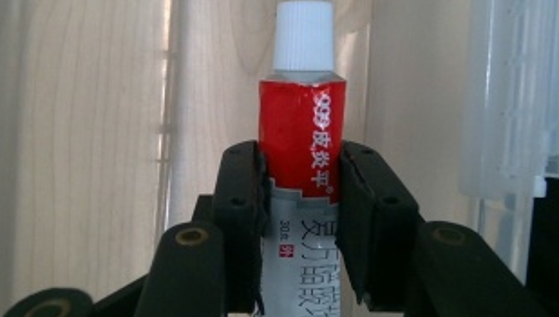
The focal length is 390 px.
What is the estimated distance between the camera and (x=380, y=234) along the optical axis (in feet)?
0.261

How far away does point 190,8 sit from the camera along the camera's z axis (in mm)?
180

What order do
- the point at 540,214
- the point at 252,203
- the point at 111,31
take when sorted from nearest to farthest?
the point at 252,203 → the point at 111,31 → the point at 540,214

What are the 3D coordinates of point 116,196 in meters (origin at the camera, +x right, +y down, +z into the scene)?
(-0.077, 0.018, 0.182)

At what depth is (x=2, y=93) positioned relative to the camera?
0.572 ft

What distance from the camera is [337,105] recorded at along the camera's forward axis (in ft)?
0.314

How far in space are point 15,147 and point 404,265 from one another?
0.586 ft

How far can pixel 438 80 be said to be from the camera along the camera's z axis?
0.632 feet

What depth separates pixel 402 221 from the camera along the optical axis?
0.259ft

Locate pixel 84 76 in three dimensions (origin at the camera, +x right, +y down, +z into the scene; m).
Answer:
(-0.091, -0.038, 0.177)

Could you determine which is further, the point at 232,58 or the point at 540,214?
the point at 540,214

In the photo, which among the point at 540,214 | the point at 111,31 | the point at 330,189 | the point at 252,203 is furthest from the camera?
the point at 540,214

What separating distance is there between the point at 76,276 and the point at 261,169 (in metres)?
0.134

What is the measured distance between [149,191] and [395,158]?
11.9 centimetres

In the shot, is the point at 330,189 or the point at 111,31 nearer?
the point at 330,189

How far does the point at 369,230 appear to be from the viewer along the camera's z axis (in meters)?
0.081

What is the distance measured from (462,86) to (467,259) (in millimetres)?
147

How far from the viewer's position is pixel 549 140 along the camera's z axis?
0.094 meters

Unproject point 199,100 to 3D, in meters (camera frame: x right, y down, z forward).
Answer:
(-0.038, -0.027, 0.183)

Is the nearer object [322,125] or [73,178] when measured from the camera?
[322,125]

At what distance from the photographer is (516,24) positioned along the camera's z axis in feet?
0.320

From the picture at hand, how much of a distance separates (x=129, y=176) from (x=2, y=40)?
8.6 centimetres

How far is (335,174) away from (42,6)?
0.163m
